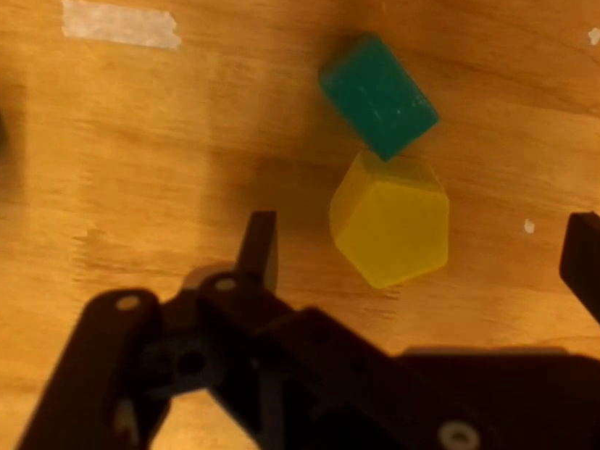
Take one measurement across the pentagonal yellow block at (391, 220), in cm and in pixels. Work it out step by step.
True size ≈ 4.2 cm
Endpoints: (329, 218), (447, 222)
Apparent size = √((447 − 329)² + (222 − 218)²) = 118 px
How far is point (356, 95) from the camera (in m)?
0.17
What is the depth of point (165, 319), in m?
0.11
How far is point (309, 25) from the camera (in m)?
0.19
